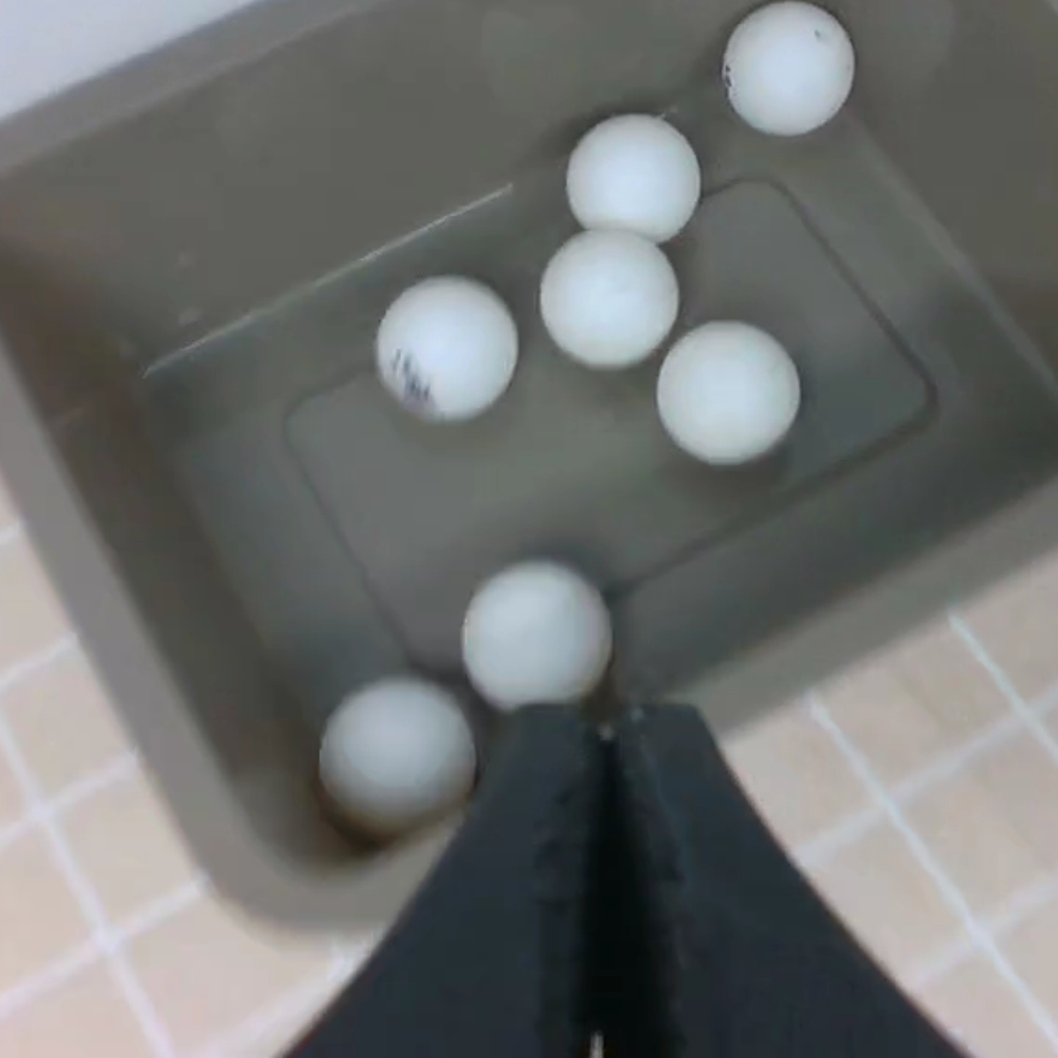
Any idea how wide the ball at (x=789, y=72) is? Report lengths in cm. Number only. 3.9
